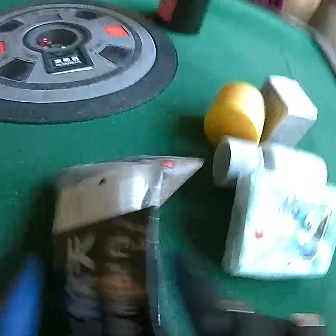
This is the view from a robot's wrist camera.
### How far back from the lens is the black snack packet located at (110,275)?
The black snack packet located at (110,275) sits about 8.8 centimeters away.

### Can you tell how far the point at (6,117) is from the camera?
It's about 15.6 centimeters away.

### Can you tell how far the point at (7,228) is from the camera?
Close to 11.8 centimeters.

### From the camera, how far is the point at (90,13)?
Looks like 26.7 centimeters.

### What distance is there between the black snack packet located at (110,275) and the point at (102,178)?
That's roughly 4.1 centimeters.

